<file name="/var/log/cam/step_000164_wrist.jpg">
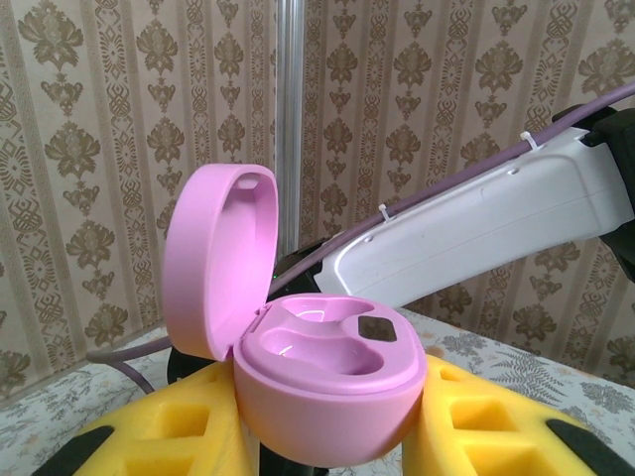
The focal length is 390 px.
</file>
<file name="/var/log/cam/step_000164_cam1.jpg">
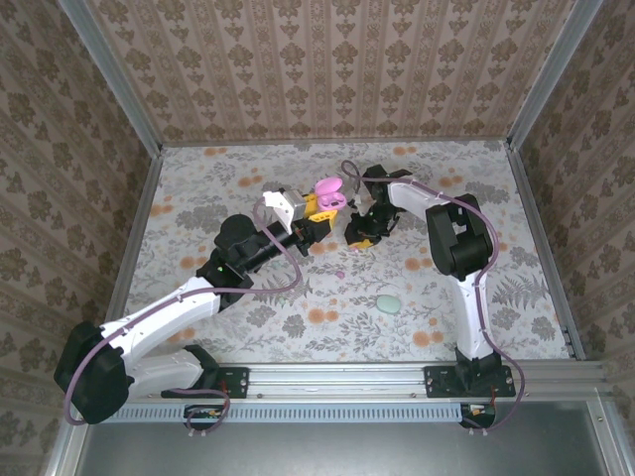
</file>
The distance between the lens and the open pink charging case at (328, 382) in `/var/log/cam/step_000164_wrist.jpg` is 63 millimeters.
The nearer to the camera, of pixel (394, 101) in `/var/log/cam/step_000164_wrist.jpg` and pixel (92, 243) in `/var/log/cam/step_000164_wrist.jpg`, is pixel (92, 243) in `/var/log/cam/step_000164_wrist.jpg`.
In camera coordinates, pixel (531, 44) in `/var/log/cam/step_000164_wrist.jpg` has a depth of 562 millimeters.
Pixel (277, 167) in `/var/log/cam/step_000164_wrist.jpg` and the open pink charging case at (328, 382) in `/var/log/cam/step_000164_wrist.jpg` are 819 millimeters apart.
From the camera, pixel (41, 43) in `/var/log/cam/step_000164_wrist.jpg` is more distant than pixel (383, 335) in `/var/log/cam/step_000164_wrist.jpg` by 367 millimeters.
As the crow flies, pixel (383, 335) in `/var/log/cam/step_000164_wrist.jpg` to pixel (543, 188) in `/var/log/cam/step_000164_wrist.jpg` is 176 millimeters.
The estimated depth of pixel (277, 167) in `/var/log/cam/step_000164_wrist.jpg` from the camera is 856 millimeters.
